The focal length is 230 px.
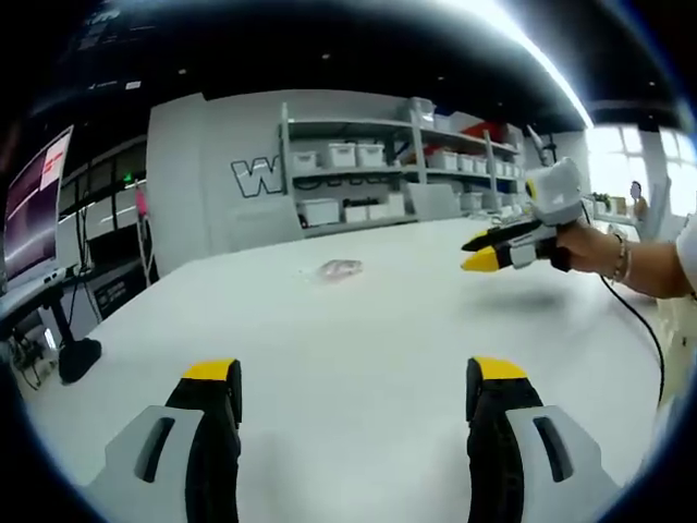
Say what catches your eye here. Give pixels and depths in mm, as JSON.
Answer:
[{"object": "white counter", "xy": [359, 349], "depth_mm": 214}]

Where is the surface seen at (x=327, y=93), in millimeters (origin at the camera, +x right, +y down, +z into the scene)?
(-358, -2288, 2495)

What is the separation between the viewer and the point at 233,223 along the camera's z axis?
1.27 metres

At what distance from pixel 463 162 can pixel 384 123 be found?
1.34 metres

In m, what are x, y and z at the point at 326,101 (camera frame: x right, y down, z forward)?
(-0.366, -2.130, 2.511)

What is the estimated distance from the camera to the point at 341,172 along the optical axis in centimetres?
221.4

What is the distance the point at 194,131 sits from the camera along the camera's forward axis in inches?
78.49

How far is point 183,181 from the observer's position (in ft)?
6.85

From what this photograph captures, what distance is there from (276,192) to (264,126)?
86.8cm

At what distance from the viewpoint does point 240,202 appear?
94.07 inches

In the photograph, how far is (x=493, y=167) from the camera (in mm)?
2983

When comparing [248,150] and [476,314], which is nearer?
[476,314]

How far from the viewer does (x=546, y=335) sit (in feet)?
0.56

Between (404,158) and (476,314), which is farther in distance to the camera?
(404,158)

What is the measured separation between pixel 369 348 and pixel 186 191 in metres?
2.93

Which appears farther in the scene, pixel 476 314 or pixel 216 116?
pixel 216 116

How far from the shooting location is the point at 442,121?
101.45 inches

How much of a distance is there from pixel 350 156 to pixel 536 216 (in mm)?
2242
